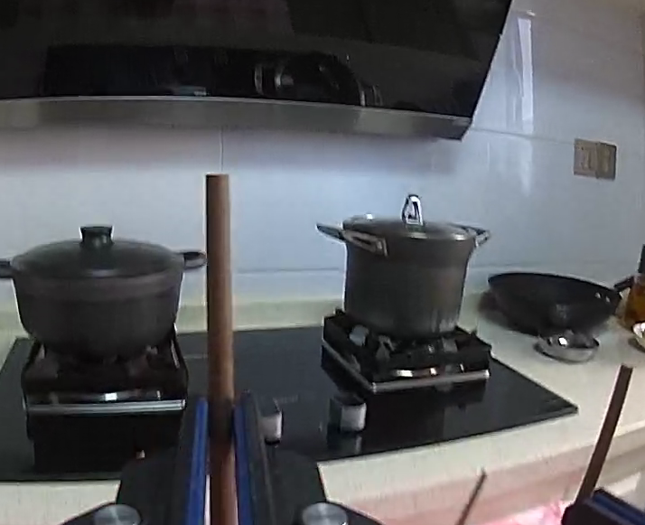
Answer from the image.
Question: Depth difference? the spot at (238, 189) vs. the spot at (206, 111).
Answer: 0.146 metres, approximately.

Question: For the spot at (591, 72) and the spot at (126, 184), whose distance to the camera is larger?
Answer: The spot at (591, 72) is farther.

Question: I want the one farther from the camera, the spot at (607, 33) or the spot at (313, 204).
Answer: It would be the spot at (607, 33).

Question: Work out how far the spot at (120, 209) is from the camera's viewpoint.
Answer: Estimated at 0.964 metres.

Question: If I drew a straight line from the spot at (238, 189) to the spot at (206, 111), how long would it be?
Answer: Estimated: 0.188 metres.

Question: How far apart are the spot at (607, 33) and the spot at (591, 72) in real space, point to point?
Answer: Estimated: 0.148 metres.

